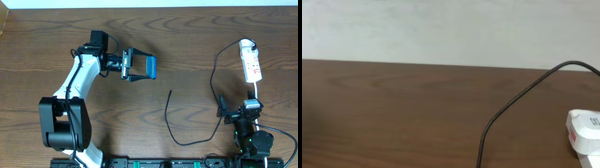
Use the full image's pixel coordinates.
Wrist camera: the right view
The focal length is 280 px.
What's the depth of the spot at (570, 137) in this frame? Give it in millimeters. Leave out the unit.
341
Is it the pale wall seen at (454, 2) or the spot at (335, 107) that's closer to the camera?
spot at (335, 107)
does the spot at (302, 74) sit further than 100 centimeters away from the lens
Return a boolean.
false
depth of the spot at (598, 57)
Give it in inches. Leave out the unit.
22.8
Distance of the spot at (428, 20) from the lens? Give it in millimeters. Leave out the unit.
601
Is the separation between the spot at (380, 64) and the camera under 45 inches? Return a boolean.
true
